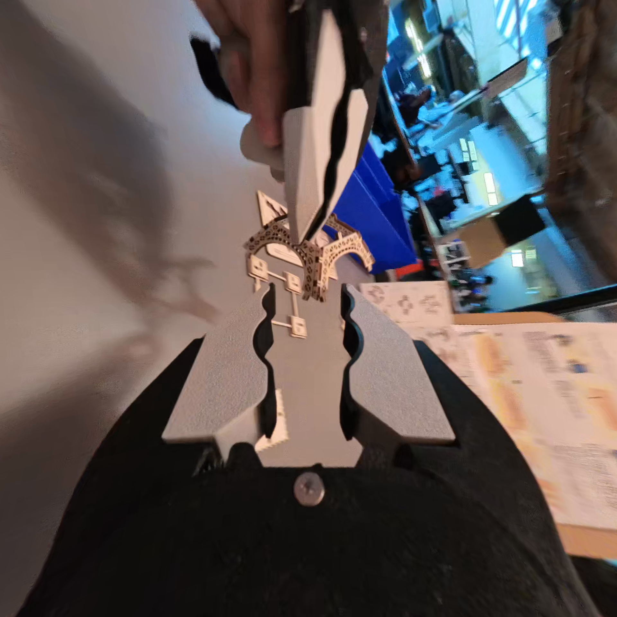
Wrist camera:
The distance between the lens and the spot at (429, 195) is 464.8 centimeters.
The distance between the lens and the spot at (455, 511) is 4.7 centimeters.
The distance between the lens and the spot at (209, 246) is 24.5 centimeters.
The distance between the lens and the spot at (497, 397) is 41.1 centimeters.
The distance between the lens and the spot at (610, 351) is 42.2 centimeters.
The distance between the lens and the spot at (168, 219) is 21.9 centimeters.
